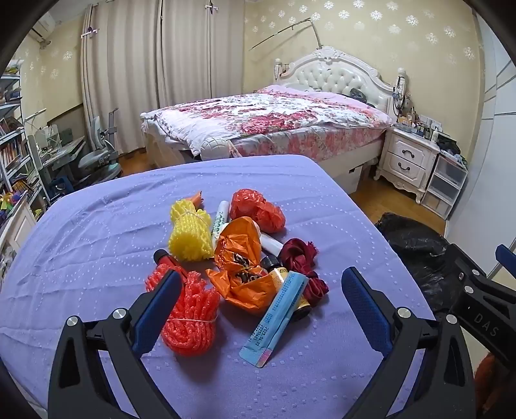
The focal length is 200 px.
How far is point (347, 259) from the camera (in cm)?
21.6
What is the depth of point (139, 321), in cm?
6.0
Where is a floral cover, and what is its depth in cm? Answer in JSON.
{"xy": [264, 119], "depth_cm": 78.3}
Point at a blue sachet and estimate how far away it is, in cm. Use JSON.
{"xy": [277, 316], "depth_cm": 14.5}
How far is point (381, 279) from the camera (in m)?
0.190
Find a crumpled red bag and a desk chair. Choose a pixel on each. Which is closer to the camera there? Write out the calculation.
Crumpled red bag: at (256, 209), depth ≈ 24.1 cm
Desk chair: at (97, 161), depth ≈ 150.6 cm
Compare the depths: 24.1 < 150.6
Answer: crumpled red bag
